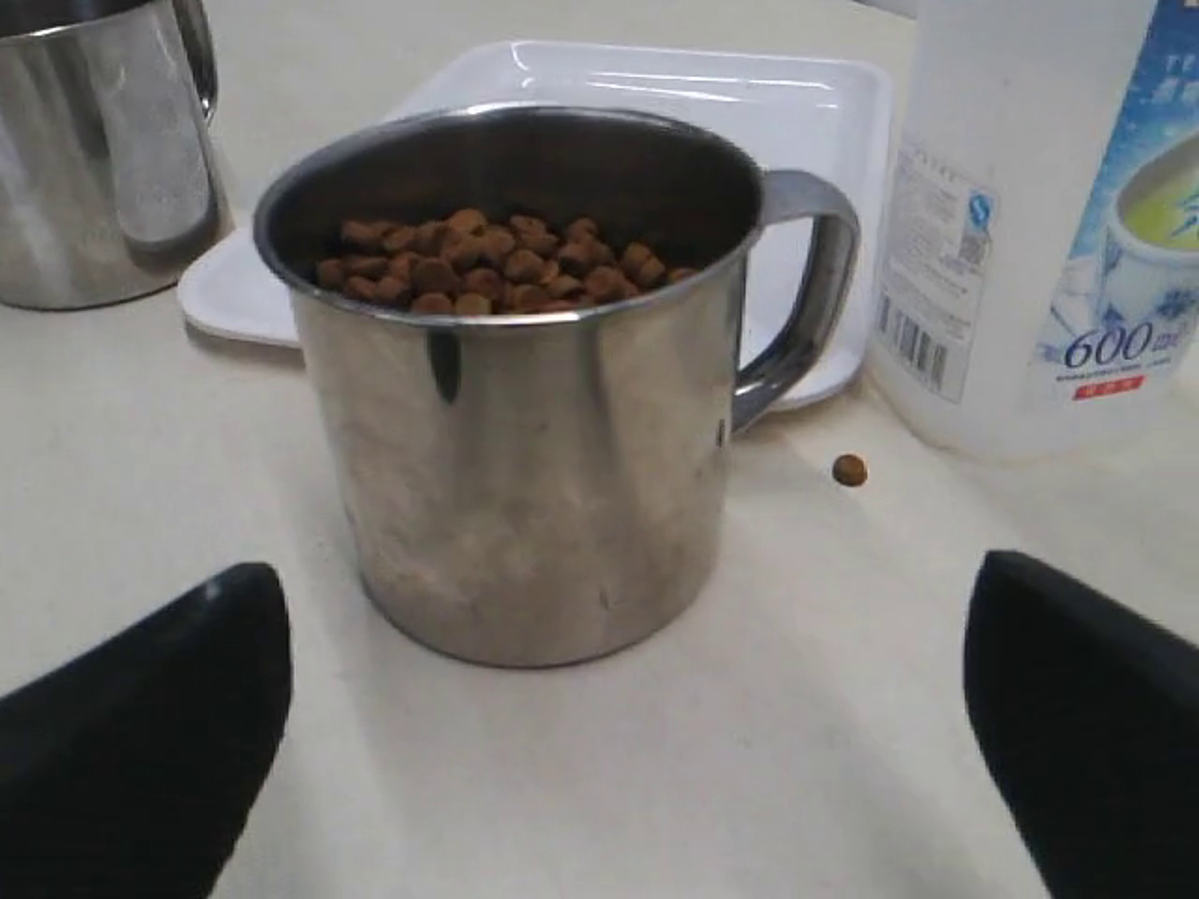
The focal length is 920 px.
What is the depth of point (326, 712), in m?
0.167
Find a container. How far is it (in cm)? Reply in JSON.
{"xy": [1038, 304], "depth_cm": 18.9}
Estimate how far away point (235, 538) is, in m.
0.203
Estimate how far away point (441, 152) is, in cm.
18.8
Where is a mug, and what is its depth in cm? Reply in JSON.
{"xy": [534, 459], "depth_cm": 14.1}
